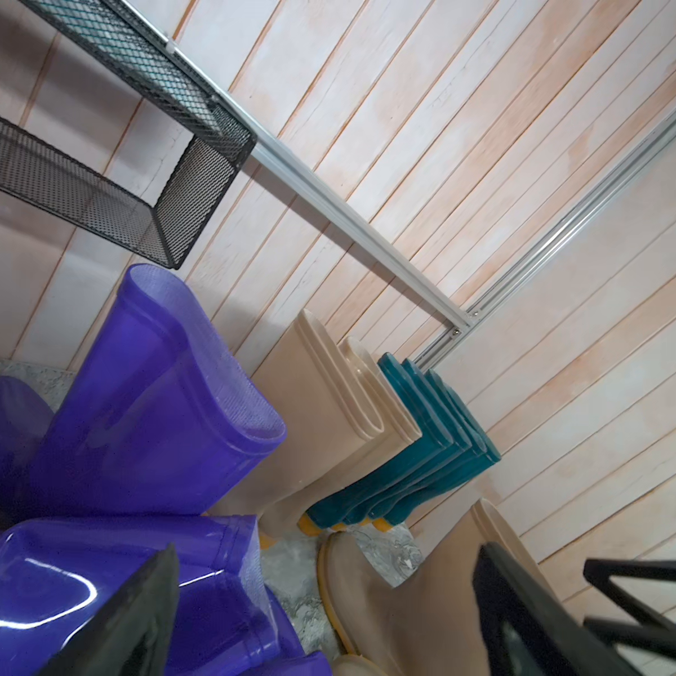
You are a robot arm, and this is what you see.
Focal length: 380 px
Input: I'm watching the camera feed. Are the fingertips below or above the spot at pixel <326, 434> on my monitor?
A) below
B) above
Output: A
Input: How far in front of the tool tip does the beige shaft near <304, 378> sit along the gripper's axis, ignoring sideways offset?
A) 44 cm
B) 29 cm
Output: B
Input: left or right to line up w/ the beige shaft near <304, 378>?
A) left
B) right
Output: A
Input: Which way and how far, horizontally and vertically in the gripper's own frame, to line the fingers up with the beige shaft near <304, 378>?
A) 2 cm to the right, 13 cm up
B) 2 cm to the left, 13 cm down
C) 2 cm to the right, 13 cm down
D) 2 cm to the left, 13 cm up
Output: B
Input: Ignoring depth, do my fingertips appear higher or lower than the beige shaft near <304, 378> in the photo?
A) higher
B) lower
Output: B
